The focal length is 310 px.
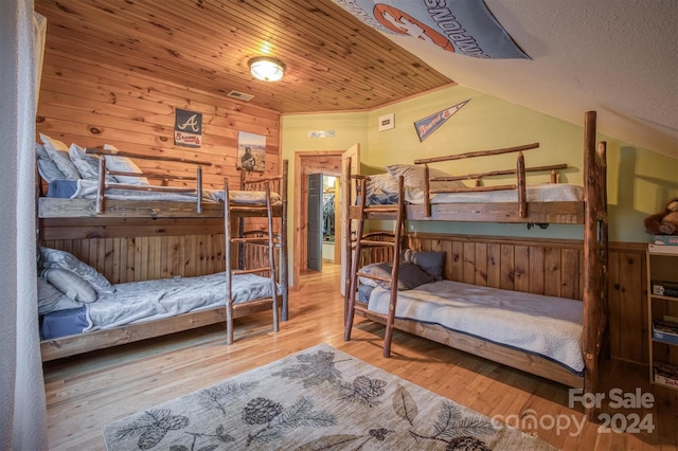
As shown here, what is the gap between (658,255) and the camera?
89.8 inches

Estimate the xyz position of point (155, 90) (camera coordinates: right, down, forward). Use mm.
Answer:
(-2144, -1575, 3578)

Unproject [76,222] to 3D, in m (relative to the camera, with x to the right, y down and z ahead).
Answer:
(-2.62, -0.03, 3.07)

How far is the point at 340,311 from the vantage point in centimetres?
374

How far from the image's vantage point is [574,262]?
2.78m

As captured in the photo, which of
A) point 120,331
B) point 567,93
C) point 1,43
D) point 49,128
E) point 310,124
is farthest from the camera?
point 310,124

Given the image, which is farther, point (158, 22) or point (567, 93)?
point (158, 22)

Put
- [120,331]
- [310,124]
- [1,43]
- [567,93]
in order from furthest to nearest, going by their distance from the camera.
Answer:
[310,124]
[120,331]
[567,93]
[1,43]

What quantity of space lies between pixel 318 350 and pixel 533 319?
1662 millimetres

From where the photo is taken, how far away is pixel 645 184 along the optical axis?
2475 mm

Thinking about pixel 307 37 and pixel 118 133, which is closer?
pixel 307 37

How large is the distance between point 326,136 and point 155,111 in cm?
226

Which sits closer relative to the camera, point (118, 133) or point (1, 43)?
point (1, 43)

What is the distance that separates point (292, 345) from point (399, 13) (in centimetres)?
256

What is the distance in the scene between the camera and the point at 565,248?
2838 mm

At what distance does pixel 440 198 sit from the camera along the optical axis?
2.47m

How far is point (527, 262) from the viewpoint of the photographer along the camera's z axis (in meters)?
3.05

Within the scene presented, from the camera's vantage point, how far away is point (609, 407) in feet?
6.26

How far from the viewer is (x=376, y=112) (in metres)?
4.58

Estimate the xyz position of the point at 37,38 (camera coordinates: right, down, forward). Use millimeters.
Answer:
(-1358, -843, 1383)

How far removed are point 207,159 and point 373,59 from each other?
240cm

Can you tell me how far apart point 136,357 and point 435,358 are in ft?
8.17

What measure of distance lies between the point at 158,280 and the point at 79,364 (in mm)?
1214
